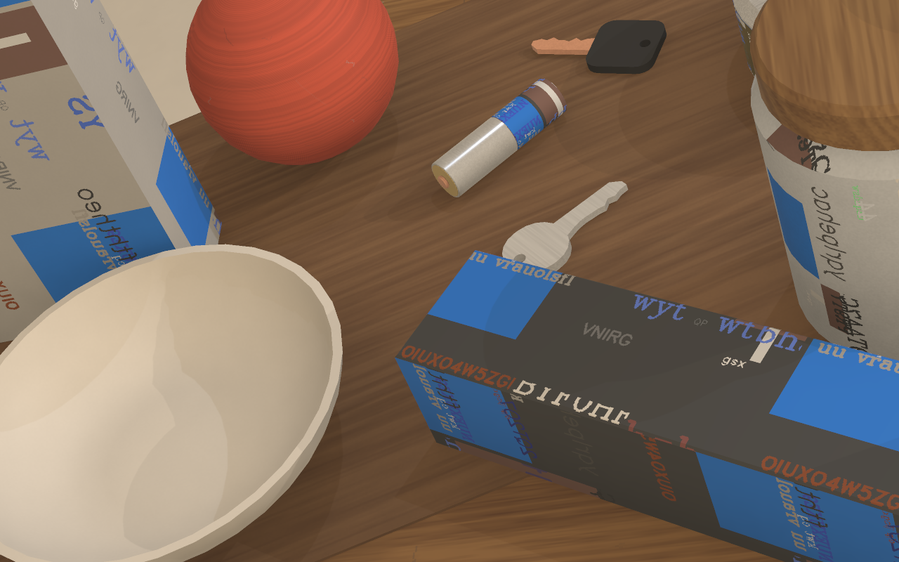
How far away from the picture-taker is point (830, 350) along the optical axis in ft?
1.479

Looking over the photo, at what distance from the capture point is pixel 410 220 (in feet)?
1.956

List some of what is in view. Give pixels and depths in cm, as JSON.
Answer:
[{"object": "ball", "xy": [292, 74], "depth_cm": 58.1}]

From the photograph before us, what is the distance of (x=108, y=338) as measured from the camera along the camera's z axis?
57.7 centimetres

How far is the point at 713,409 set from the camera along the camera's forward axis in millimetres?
449

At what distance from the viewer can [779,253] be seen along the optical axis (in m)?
0.535

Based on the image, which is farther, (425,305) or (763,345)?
(425,305)

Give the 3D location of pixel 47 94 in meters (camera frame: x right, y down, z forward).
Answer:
(-0.121, -0.056, 0.534)

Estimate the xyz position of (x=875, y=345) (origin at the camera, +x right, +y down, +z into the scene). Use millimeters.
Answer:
(116, 18, 482)

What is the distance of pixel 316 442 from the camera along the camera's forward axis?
0.504 m

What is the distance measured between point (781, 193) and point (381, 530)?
149 mm

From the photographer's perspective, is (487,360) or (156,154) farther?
(156,154)

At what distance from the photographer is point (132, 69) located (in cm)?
57.2

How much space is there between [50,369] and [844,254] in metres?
0.258

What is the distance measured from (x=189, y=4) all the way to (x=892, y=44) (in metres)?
2.111

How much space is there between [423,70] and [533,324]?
0.189m

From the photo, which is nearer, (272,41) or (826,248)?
(826,248)

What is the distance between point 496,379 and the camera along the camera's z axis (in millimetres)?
478
